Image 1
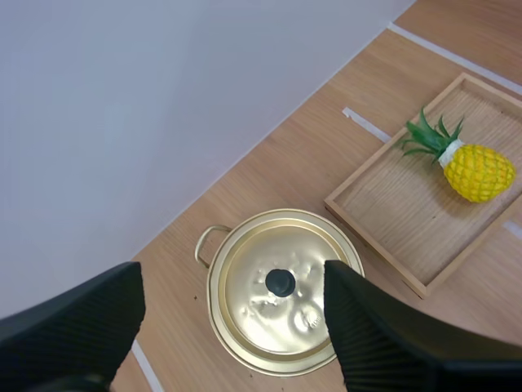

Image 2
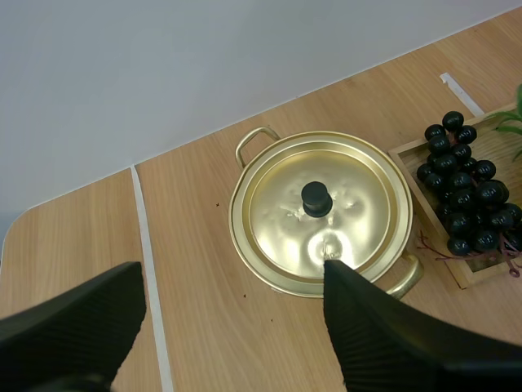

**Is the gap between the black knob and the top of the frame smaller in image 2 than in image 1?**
yes

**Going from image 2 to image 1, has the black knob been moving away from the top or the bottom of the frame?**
the top

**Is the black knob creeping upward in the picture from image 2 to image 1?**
no

